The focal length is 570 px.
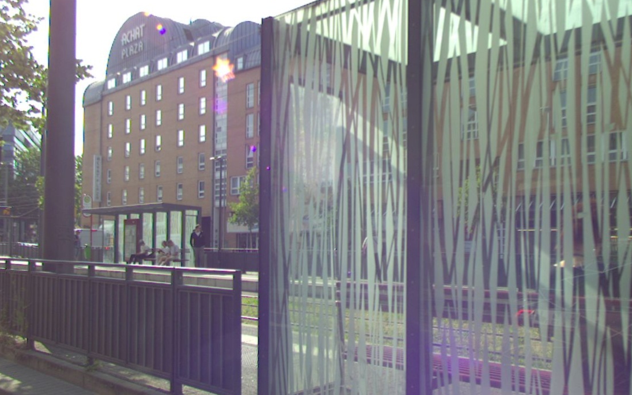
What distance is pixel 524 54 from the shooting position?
9.09 feet

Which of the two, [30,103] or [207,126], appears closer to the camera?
[30,103]

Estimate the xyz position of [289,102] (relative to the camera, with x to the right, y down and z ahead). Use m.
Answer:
(-0.18, -0.62, 3.91)

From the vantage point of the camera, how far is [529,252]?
2773 mm

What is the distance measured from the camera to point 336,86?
3.54m

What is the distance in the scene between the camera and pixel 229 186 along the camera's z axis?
54.9 meters

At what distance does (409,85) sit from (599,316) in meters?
9.14

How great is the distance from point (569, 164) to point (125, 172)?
231 feet

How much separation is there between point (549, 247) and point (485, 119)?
681 mm

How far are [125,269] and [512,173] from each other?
3367 millimetres

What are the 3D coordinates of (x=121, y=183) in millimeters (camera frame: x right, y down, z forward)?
(-23315, -1578, 69045)

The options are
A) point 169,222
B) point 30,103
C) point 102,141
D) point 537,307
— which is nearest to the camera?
point 30,103

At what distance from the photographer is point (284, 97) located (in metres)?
3.84

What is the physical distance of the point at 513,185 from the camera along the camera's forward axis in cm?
278

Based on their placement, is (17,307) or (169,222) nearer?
(17,307)

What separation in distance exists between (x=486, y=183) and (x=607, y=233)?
23.6 inches

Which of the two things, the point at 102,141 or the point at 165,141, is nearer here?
the point at 165,141

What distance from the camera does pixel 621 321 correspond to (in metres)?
10.3

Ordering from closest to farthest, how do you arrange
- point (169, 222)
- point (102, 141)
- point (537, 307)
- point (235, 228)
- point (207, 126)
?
point (537, 307), point (169, 222), point (235, 228), point (207, 126), point (102, 141)

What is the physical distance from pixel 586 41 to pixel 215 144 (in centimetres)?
5576

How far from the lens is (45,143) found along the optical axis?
22.3 feet

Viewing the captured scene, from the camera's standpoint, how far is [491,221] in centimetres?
280

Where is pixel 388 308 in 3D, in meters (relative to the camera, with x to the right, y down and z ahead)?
(1.67, 2.48, 13.08)
